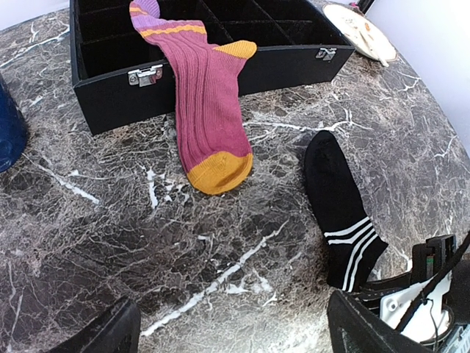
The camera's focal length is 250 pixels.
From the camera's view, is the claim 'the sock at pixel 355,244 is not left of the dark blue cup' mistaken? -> no
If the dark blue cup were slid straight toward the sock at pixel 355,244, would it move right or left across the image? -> right
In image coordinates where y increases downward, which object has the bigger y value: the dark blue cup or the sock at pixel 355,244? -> the sock
